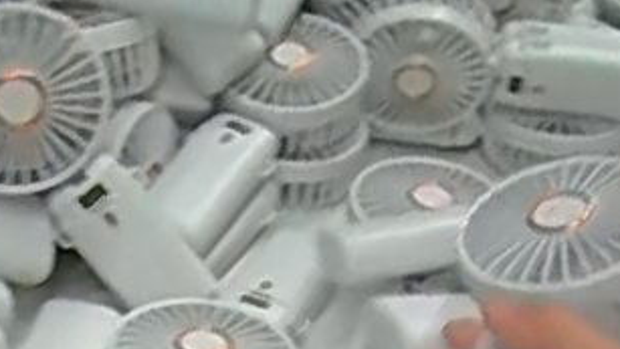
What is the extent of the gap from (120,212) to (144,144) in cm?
6.7

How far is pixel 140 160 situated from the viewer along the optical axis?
2.161 ft

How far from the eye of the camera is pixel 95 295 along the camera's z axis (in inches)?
24.67

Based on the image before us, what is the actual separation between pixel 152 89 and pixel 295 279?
12.7 centimetres

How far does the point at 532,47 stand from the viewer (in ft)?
2.507

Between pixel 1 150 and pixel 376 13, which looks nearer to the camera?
pixel 1 150

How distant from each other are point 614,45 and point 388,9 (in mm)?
147

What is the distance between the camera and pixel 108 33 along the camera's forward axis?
0.646 m

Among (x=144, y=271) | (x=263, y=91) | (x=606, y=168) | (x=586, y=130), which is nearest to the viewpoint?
(x=606, y=168)

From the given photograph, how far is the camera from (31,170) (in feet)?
1.948

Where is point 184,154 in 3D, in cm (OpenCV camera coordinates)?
(-6.7, -1.1, 69.0)

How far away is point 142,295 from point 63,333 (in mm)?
47

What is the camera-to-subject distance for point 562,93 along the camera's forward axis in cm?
77.8

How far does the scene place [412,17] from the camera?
76.1cm

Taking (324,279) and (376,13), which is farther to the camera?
(376,13)

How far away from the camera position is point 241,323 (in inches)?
23.72

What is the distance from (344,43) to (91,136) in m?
0.190

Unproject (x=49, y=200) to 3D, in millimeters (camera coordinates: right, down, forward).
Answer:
(-124, 12, 610)

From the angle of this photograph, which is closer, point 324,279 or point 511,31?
point 324,279

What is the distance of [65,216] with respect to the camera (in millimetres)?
612

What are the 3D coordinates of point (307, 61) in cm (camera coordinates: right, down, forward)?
(-0.1, -6.2, 72.1)

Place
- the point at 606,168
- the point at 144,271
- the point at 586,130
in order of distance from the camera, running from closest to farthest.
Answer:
the point at 606,168 < the point at 144,271 < the point at 586,130
